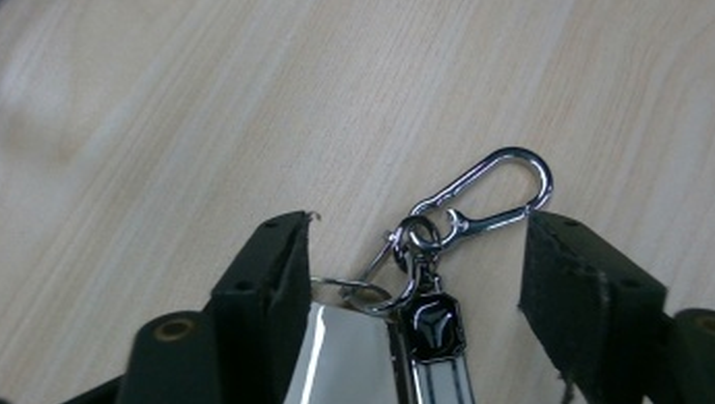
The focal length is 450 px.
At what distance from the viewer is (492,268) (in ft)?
0.423

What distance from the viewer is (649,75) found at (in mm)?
137

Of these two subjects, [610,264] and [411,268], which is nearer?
[610,264]

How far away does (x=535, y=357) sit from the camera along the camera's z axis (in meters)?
0.121

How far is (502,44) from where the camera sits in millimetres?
146

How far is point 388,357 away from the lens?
0.383ft

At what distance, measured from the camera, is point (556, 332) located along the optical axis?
0.275ft

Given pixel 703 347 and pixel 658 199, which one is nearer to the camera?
pixel 703 347

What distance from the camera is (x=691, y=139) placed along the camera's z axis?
130 mm

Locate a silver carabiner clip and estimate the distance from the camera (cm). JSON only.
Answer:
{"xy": [483, 191], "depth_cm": 13.5}

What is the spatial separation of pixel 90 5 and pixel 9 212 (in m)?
0.079

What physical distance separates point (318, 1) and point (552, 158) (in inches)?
3.76

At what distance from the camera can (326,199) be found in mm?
140

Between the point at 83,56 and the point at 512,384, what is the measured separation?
0.584 feet

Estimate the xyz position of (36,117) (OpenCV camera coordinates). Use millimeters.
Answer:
(-110, -29, 161)

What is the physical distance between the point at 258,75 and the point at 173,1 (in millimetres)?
45

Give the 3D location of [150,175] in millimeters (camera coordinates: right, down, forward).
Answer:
(-67, -9, 150)

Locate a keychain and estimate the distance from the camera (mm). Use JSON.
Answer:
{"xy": [427, 328], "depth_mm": 119}

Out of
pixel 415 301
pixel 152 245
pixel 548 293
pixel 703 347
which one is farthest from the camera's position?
pixel 152 245
